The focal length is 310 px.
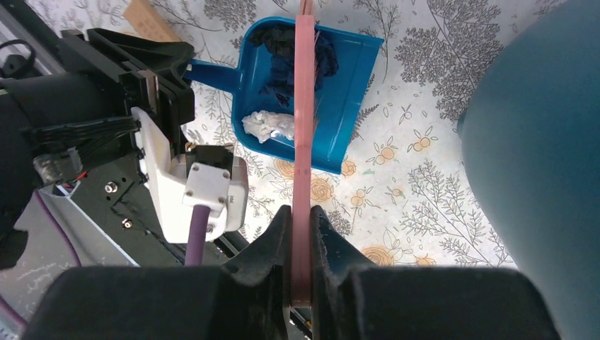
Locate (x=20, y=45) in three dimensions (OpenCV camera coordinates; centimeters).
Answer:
(-33.4, -15.1, 35.9)

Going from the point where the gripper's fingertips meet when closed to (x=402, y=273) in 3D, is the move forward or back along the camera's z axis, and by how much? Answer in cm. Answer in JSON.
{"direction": "back", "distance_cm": 11.6}

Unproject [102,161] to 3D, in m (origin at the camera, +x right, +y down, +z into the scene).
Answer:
(-0.119, -0.007, 0.181)

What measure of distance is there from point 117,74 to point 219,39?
166mm

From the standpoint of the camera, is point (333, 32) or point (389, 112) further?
point (389, 112)

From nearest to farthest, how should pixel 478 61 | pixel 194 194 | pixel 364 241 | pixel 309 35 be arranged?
1. pixel 194 194
2. pixel 309 35
3. pixel 478 61
4. pixel 364 241

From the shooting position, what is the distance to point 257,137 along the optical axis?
11.42 inches

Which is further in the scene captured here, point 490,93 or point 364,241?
point 364,241

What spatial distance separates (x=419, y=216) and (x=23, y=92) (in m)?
0.325

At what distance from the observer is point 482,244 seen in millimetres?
318

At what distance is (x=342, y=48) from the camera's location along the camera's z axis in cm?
26.1

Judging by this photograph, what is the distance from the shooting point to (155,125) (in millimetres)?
164

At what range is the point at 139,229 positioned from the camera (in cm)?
40.1

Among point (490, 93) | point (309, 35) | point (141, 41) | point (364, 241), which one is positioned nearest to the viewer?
point (309, 35)

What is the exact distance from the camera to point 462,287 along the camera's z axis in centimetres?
3.2

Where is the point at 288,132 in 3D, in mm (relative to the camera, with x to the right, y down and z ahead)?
(-13, -38, 281)

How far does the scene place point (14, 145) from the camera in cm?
13.8

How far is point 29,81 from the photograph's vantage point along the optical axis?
155 mm

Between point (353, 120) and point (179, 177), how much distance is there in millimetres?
178

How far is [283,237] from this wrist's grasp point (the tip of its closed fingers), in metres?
0.049

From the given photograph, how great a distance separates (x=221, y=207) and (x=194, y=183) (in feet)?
0.051

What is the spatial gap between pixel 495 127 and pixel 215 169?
0.166m

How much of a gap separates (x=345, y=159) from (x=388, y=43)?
0.381 feet

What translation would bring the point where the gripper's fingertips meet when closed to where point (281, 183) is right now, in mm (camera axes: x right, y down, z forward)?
(-23, -8, 194)

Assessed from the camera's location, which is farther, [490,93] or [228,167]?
[490,93]

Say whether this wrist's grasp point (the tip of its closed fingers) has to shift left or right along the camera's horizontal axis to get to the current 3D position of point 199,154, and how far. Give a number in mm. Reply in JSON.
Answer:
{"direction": "left", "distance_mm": 49}

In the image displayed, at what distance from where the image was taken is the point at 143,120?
16.1cm
